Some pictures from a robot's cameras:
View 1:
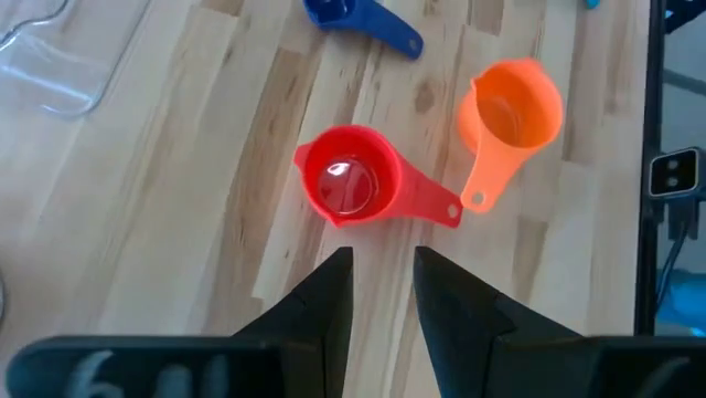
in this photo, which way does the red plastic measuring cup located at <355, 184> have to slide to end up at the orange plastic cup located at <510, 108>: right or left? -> Right.
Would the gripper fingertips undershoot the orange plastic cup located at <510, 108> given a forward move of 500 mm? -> No.
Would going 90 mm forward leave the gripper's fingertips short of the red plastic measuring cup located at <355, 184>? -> Yes.
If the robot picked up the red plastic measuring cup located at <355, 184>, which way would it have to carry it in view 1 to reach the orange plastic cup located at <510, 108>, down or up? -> Up.
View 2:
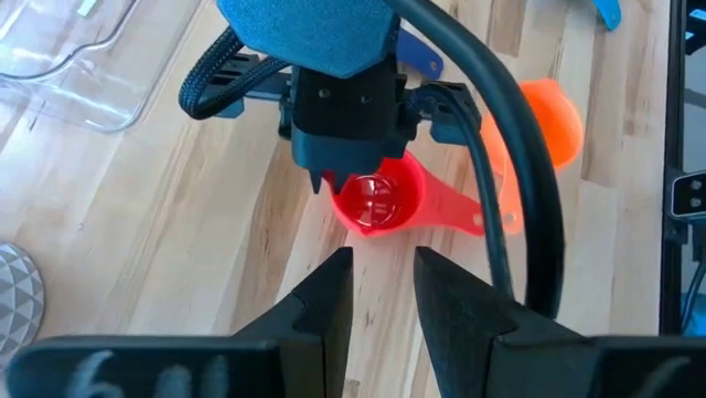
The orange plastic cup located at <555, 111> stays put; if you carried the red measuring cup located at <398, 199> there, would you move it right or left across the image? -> Right.
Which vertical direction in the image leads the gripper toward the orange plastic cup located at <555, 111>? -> Up.
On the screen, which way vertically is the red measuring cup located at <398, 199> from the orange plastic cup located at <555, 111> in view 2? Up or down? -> Down.
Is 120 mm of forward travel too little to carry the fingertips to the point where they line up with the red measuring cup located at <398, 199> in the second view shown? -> Yes.
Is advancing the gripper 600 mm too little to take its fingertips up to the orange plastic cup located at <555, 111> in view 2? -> No.
